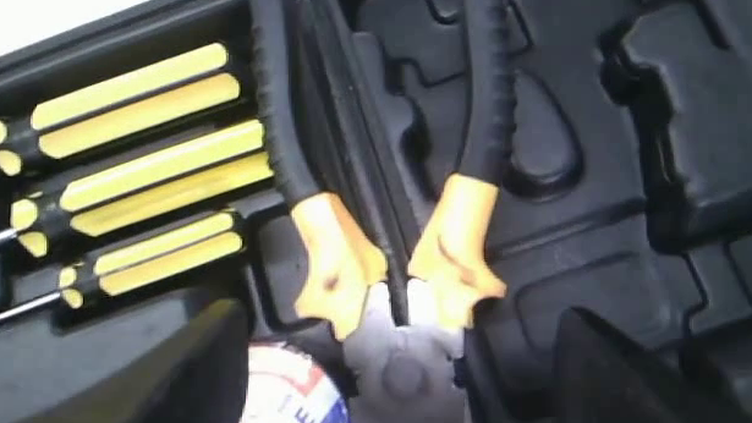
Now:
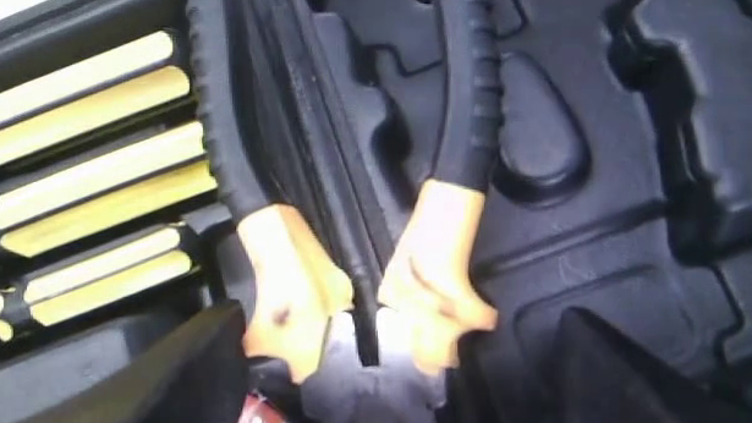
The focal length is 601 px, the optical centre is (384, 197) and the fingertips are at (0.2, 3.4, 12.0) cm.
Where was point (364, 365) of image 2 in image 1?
[397, 325]
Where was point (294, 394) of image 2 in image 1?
[337, 349]
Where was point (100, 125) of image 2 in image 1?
[158, 123]
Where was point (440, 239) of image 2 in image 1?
[463, 222]
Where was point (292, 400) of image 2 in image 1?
[335, 354]
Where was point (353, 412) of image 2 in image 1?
[387, 363]
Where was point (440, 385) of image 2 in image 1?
[459, 342]
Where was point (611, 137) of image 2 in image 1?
[602, 144]
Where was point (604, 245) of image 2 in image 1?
[593, 235]
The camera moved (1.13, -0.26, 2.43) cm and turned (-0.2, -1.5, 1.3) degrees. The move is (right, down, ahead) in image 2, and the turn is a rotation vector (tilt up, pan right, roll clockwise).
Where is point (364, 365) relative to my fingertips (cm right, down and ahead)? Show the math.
In image 1: (397, 325)
Lens distortion: small
With the camera's turn undone = (397, 325) rotated by (0.2, 1.5, -1.3) degrees = (416, 322)
Parallax in x = 416 - 364 = 52 px
Pixels from centre = 416 - 384 = 32 px
Depth = (focal length * move right - pixels from centre * move ahead) / parallax = (601 * 1.13 - 32 * 2.43) / 52 = (679.13 - 77.76) / 52 = 601.37 / 52 = 11.6 cm
Right of the camera = (x - centre x) * depth / focal length = (364 - 384) * 11.6 / 601 = -0.4 cm
Down from the camera = (y - centre y) * depth / focal length = (365 - 197) * 11.6 / 601 = 3.2 cm
From the fingertips = (right, down, depth) - fingertips = (-0.4, 3.2, 11.6) - (0.2, 3.4, 12.0) = (-0.6, -0.2, -0.4) cm
Would the fingertips close on that exact spot? yes
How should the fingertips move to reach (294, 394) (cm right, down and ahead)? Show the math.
In image 1: (337, 349)
Lens distortion: small
With the camera's turn undone = (337, 349) rotated by (0.2, 1.5, -1.3) degrees = (356, 347)
Parallax in x = 356 - 294 = 62 px
Pixels from centre = 356 - 384 = -28 px
Depth = (focal length * move right - pixels from centre * move ahead) / parallax = (601 * 1.13 - (-28) * 2.43) / 62 = (679.13 - (-68.04)) / 62 = 747.17 / 62 = 12.1 cm
Right of the camera = (x - centre x) * depth / focal length = (294 - 384) * 12.1 / 601 = -1.8 cm
Down from the camera = (y - centre y) * depth / focal length = (394 - 197) * 12.1 / 601 = 4.0 cm
From the fingertips = (right, down, depth) - fingertips = (-1.8, 4.0, 12.1) - (0.2, 3.4, 12.0) = (-2.0, 0.6, 0.1) cm
Would the fingertips close on that exact spot? yes
